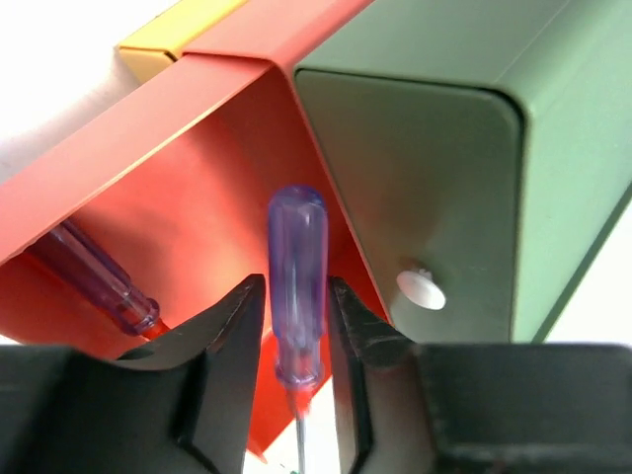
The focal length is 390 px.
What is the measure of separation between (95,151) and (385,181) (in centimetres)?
9.7

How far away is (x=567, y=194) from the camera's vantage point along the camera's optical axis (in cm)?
12.7

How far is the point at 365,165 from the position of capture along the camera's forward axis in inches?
5.04

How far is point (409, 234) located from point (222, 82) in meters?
0.084

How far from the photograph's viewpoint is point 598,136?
0.129 meters

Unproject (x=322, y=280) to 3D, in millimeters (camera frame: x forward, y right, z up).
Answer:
(141, 5, -15)

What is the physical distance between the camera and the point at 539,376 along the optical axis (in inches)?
1.27

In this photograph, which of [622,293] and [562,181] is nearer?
[562,181]

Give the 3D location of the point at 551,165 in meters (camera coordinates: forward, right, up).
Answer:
(0.101, 0.064, 0.020)

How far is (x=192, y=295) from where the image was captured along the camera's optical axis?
0.724 ft

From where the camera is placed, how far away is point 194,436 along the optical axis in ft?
0.215

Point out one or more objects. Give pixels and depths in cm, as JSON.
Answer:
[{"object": "knob", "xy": [422, 288], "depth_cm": 15.3}, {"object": "green drawer", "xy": [434, 168], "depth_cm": 10.6}, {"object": "orange drawer", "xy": [207, 188], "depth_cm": 20.1}, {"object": "slim screwdriver", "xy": [296, 286], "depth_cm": 13.8}]

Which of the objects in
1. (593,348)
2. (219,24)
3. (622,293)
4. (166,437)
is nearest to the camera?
(593,348)

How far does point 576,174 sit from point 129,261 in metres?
0.187

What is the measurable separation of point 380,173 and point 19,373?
0.361ft

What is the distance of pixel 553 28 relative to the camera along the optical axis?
3.20 inches

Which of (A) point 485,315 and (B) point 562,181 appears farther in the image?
(A) point 485,315

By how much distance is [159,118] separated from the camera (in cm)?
12.6
